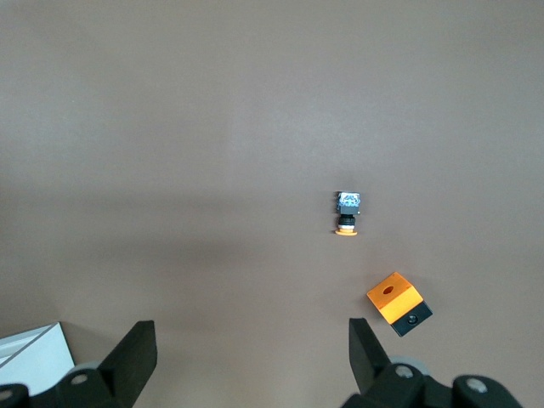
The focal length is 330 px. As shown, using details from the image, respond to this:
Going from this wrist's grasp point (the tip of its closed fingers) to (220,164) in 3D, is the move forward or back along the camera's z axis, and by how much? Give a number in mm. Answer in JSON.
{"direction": "forward", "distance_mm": 425}

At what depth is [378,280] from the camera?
0.624 metres

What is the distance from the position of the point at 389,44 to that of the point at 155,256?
563mm

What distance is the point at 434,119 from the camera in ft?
1.920

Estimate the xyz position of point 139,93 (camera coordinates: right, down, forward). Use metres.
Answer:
(-0.234, -0.196, 0.570)

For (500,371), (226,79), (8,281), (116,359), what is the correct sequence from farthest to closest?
(500,371), (8,281), (226,79), (116,359)

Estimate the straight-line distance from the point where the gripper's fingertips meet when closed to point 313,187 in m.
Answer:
0.451

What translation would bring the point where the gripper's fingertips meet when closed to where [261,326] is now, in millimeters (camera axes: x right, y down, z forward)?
(-14, 174, 469)

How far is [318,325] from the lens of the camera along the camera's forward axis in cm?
63.5

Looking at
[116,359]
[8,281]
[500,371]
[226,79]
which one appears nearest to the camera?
[116,359]

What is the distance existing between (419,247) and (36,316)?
73.6cm

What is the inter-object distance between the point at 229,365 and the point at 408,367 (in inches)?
24.08

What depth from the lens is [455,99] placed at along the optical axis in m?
0.581

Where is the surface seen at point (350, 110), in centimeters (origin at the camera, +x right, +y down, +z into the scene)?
(13.5, -16.8, 58.0)

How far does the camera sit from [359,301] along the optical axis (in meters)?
0.629

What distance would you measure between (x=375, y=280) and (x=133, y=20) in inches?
24.82

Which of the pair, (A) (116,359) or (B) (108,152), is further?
(B) (108,152)

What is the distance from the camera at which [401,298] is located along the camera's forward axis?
553mm

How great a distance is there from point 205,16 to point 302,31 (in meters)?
0.167

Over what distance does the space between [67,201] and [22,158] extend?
10.7 centimetres

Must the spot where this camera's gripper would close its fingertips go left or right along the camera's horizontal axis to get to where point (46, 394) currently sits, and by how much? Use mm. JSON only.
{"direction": "left", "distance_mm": 63}

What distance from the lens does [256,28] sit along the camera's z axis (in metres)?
0.558

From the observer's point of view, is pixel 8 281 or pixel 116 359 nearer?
pixel 116 359

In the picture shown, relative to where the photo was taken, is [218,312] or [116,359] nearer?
[116,359]

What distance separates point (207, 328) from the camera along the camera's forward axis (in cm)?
63.0

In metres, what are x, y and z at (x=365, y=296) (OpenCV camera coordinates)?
(0.174, 0.174, 0.628)

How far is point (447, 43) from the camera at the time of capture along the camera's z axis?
568 millimetres
